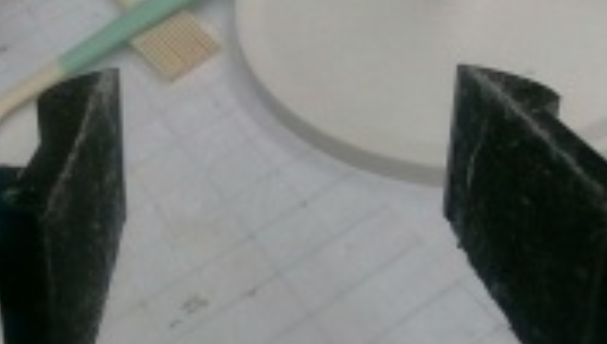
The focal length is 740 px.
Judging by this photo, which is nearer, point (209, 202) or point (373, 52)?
point (209, 202)

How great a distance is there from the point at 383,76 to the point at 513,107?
0.21m

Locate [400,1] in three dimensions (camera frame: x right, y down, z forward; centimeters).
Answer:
(4.2, -7.6, 33.0)

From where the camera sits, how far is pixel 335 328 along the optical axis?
25.6cm

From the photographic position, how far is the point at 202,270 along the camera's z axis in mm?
275

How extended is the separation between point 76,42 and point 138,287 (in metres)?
0.15

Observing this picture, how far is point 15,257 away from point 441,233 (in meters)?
0.21

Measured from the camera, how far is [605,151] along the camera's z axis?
10.69 inches

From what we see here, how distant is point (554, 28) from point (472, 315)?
0.414 feet

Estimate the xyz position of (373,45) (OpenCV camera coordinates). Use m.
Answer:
(0.029, -0.054, 0.316)

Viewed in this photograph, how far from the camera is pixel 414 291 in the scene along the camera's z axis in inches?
10.25

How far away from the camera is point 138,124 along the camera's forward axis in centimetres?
32.1

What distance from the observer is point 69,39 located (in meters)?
0.36

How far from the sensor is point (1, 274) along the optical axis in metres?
0.07

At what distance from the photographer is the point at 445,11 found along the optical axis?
32.2cm

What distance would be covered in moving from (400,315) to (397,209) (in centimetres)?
4.1

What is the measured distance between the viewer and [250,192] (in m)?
0.29

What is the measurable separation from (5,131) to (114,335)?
0.405ft

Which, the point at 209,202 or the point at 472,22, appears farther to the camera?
the point at 472,22

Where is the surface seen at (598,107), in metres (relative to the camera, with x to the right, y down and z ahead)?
(0.106, -0.024, 0.283)
